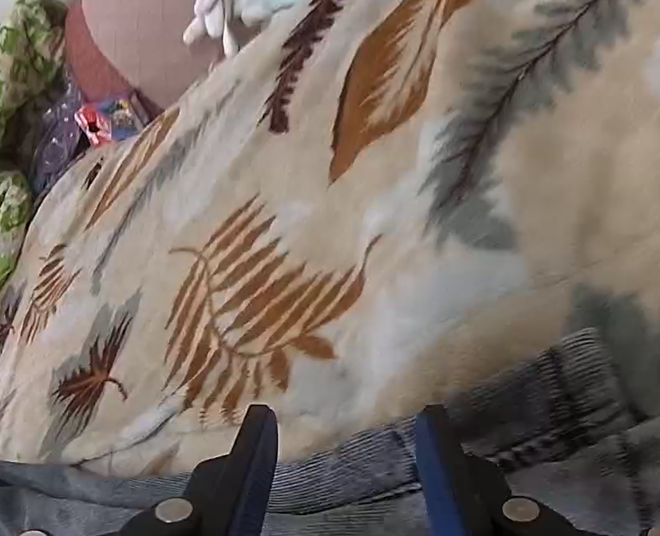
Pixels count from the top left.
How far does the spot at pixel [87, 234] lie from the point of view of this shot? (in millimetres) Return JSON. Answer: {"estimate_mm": 511}
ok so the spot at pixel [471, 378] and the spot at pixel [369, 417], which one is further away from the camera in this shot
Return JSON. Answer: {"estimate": "spot at pixel [369, 417]"}
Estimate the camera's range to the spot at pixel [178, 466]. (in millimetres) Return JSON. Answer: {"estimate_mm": 220}
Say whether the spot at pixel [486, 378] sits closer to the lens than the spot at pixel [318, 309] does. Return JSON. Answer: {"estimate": true}
